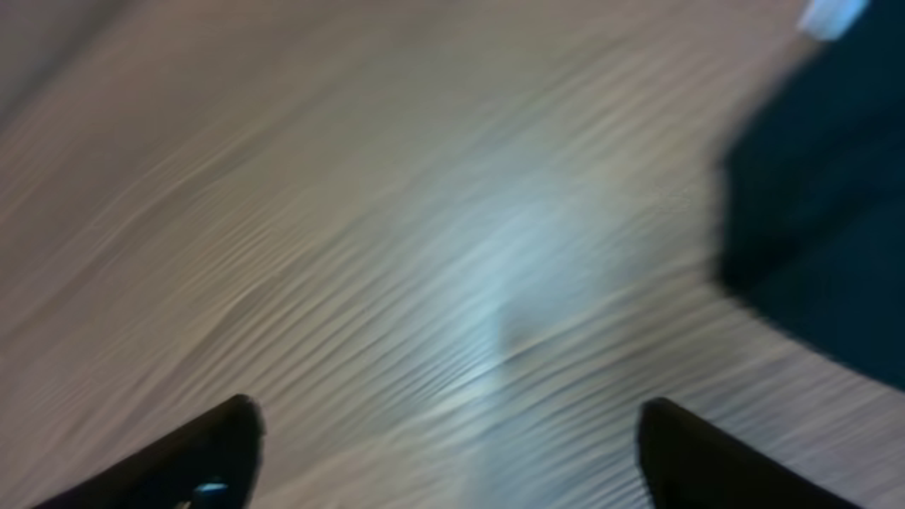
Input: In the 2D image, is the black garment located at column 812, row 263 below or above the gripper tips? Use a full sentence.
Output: The black garment located at column 812, row 263 appears above the gripper tips in the 2D image.
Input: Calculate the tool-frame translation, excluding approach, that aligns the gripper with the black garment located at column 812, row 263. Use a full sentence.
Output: The sideways and vertical offset from the gripper's axis to the black garment located at column 812, row 263 is 17.8 cm right and 2.7 cm down.
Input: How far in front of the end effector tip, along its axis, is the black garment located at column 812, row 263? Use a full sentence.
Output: The remaining forward travel before the fingers are even with the black garment located at column 812, row 263 is 13.1 cm.
